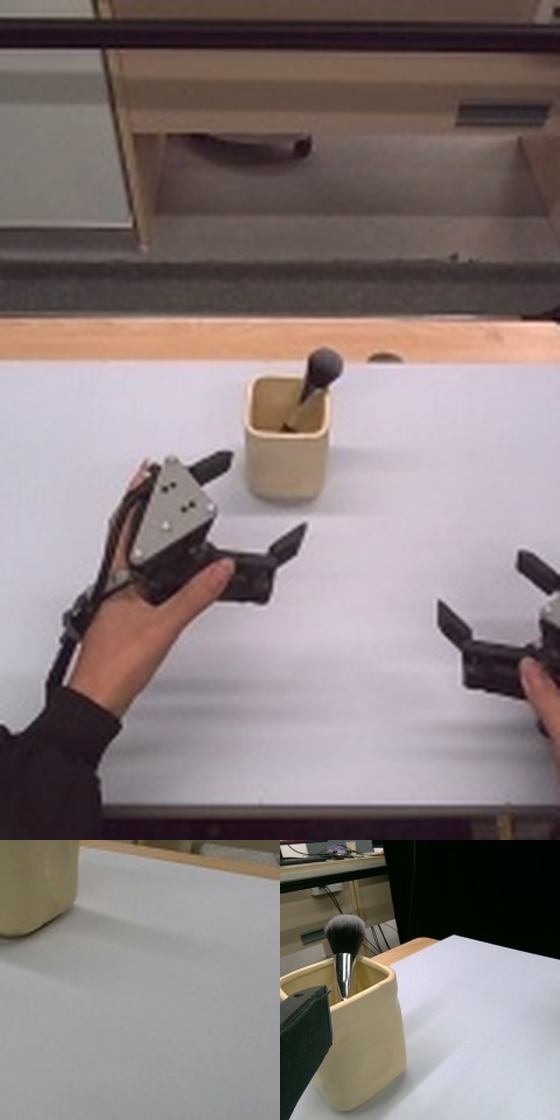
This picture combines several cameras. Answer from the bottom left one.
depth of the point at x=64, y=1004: 24cm
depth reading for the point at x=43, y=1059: 21cm
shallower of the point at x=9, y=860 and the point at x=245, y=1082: the point at x=245, y=1082
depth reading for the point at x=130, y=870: 42cm
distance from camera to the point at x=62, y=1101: 19cm
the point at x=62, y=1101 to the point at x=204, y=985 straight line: 12cm
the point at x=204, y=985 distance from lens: 27cm
